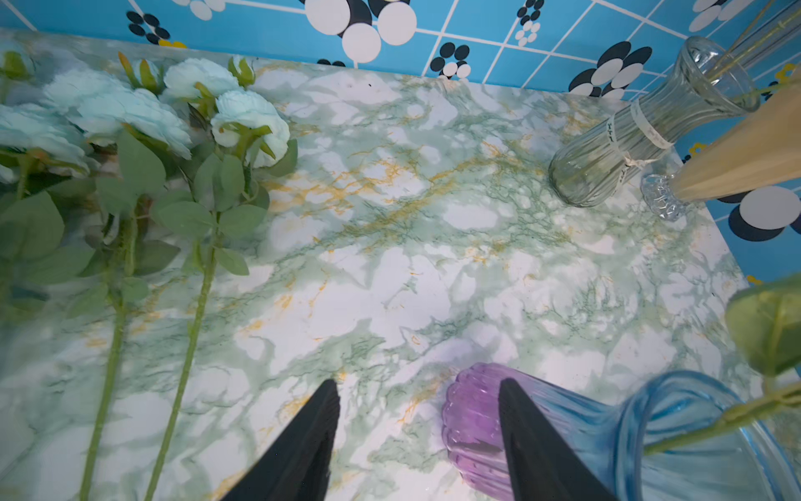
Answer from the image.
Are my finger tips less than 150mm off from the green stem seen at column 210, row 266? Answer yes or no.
No.

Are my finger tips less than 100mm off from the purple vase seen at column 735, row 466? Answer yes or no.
No.

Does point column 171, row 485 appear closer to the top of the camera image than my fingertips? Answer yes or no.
No.

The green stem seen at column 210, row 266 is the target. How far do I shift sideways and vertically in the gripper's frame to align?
189mm to the left and 53mm down.

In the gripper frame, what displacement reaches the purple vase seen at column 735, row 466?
162mm to the right, 74mm down and 14mm forward.

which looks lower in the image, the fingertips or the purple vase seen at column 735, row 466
The purple vase seen at column 735, row 466.

